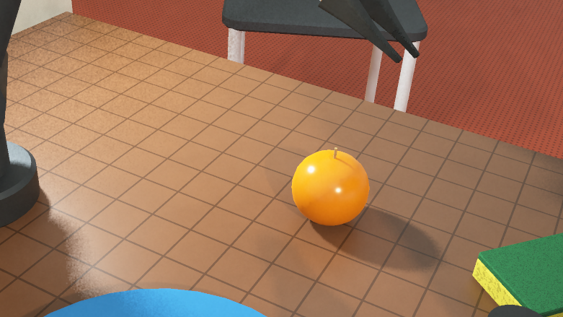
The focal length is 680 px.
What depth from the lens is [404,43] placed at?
27.31 inches

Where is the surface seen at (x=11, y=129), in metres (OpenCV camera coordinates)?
(-0.285, -0.030, 0.716)

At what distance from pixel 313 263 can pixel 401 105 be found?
3.297 feet

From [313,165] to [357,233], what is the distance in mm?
77

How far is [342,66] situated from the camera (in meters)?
2.330

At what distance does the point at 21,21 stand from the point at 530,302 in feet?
2.402

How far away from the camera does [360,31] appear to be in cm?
64.9

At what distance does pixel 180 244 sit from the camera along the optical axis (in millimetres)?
586

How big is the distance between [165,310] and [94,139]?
0.893 ft

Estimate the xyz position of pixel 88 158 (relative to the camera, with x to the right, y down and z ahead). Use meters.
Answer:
(-0.194, 0.000, 0.683)

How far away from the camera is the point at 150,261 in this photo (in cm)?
56.5

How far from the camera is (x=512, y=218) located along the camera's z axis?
25.77 inches

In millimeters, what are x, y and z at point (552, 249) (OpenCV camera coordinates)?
(228, 77, 578)

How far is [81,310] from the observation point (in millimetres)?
491

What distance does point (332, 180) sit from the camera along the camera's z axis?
1.917 ft

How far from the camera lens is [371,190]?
26.59 inches
